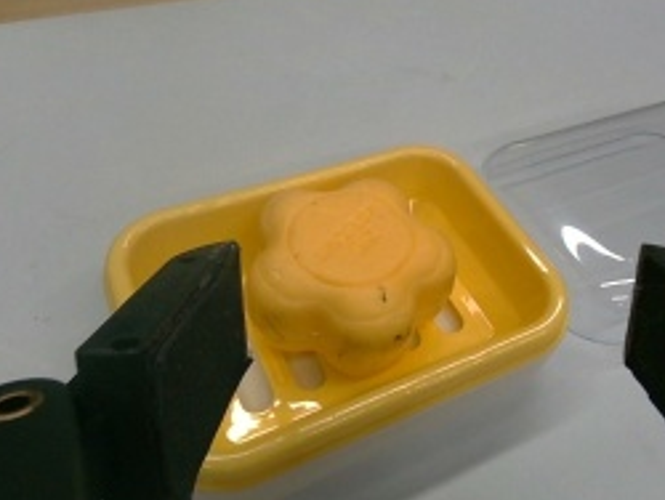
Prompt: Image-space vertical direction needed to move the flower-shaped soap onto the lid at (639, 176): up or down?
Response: up

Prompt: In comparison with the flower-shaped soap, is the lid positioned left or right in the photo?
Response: right

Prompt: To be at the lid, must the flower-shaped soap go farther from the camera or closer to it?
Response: farther

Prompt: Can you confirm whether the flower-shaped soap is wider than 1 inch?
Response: yes

